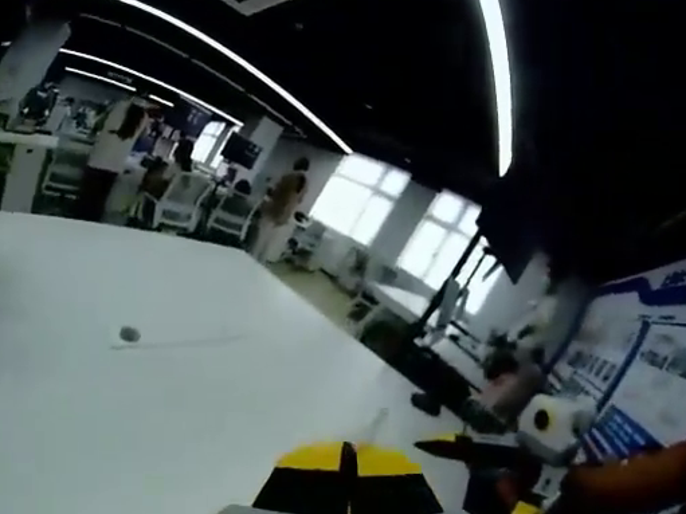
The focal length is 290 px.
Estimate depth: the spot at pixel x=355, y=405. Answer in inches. Maybe 20.8 in.
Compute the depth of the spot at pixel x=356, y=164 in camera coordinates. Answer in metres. Estimated at 5.240 m.
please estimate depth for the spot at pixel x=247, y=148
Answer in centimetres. It's about 322.8 cm away.
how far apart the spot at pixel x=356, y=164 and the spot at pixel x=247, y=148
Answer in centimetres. I'd say 248.9 cm.
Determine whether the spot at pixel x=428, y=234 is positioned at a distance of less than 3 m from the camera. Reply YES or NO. NO
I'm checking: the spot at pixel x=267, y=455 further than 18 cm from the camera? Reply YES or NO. YES
